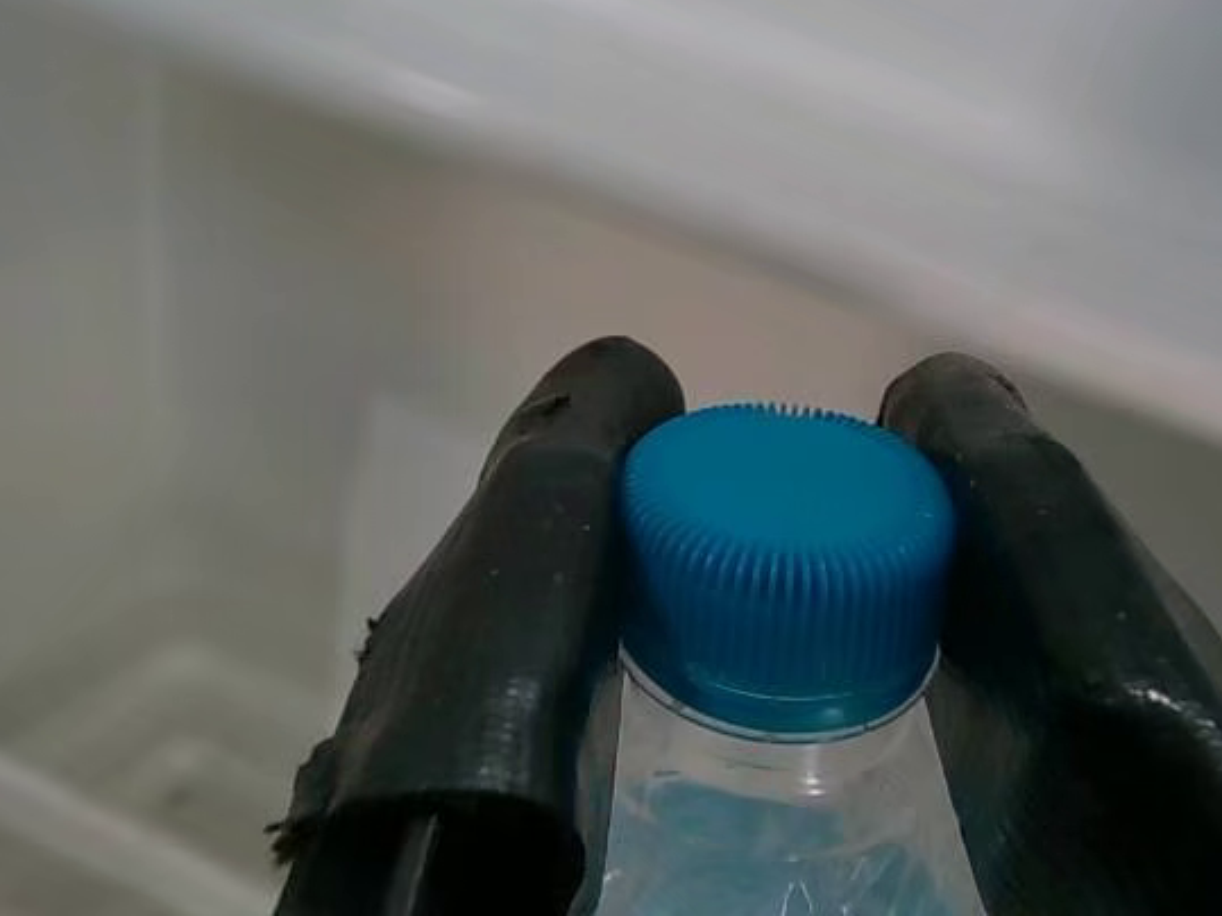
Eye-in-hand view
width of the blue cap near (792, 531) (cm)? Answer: 2.4 cm
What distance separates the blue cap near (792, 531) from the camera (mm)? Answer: 71 mm
